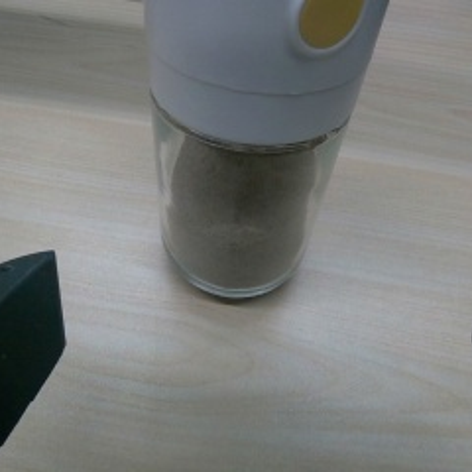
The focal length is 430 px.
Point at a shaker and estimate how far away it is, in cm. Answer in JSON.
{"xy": [258, 61], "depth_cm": 8.9}
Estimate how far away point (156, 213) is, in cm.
19.7
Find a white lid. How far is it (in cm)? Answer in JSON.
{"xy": [254, 87], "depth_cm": 9.4}
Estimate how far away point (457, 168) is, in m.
0.232
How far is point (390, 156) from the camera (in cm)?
23.6
